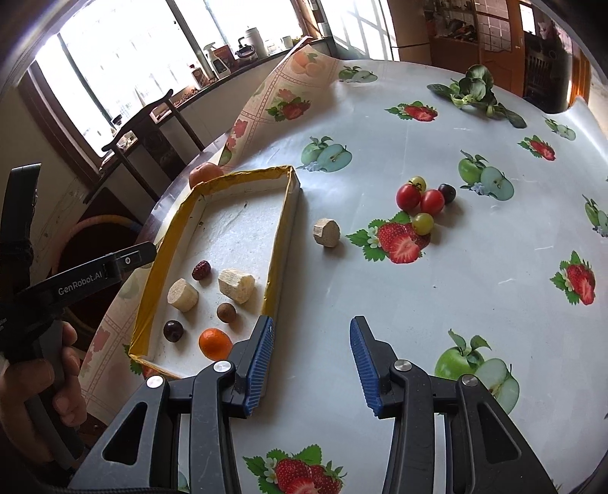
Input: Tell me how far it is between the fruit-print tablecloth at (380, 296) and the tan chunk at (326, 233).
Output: 8.9cm
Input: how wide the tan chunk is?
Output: 3.2cm
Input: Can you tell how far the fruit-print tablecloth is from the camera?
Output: 22.0cm
